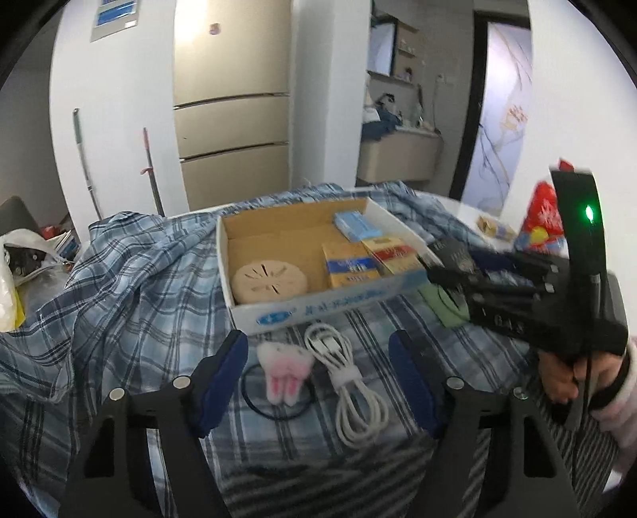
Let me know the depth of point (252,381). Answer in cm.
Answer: Approx. 17.8 centimeters.
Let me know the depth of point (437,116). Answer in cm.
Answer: Approx. 164.2 centimeters.
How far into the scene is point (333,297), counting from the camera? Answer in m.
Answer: Approx. 0.219 meters.
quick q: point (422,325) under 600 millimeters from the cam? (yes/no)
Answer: Yes.
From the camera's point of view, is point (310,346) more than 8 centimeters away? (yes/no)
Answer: Yes.
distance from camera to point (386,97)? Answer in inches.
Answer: Approx. 57.3 inches.
